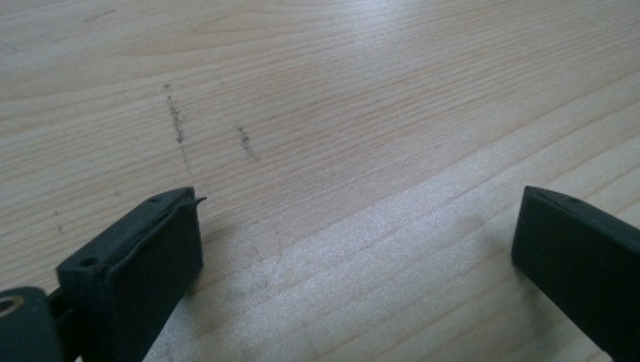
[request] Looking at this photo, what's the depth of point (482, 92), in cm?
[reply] Approx. 12.5 centimeters
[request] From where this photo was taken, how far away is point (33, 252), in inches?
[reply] Approx. 3.9 inches
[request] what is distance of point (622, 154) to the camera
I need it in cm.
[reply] Approx. 11.3 centimeters
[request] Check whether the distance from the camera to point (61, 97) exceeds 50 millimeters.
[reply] Yes
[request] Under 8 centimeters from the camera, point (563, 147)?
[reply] No
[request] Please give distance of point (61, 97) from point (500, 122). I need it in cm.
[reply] Approx. 16.7 centimeters
